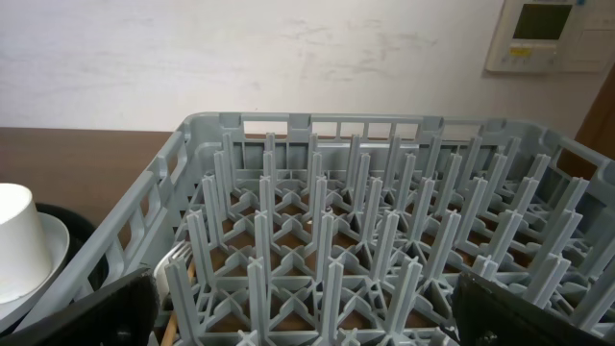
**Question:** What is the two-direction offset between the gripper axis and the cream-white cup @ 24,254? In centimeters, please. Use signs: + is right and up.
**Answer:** [-22.1, -8.9]

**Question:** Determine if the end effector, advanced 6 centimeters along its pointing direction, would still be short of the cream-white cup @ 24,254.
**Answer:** Yes

